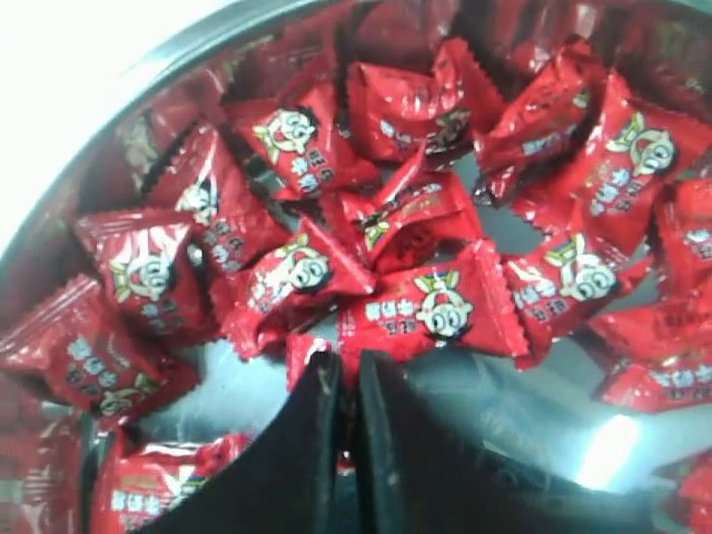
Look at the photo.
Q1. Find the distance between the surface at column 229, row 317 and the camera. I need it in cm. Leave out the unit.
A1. 14.1

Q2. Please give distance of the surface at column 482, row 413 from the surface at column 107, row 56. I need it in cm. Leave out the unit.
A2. 15.2

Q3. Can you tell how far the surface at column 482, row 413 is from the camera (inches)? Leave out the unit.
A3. 5.4

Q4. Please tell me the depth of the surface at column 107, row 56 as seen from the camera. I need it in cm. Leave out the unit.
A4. 17.2

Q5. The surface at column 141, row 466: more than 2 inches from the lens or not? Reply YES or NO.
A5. YES

